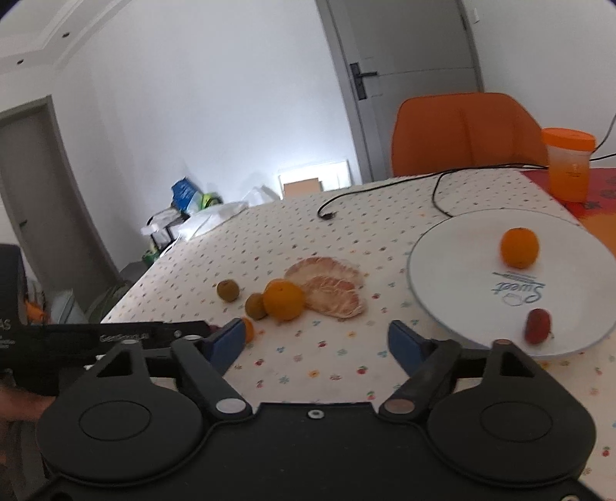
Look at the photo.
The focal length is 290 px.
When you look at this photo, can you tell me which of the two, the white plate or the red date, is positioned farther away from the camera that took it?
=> The white plate
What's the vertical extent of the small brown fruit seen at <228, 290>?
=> 22 mm
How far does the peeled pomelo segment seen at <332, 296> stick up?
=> 20 mm
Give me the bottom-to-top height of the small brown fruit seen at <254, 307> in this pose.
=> 23 mm
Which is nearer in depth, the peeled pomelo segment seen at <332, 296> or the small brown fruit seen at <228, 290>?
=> The peeled pomelo segment
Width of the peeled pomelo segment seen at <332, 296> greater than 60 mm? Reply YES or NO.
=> NO
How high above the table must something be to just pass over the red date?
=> 31 mm
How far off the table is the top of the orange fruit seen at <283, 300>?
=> 32 mm
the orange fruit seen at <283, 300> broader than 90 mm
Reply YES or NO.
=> NO
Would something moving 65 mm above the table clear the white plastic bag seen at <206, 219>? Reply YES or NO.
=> YES
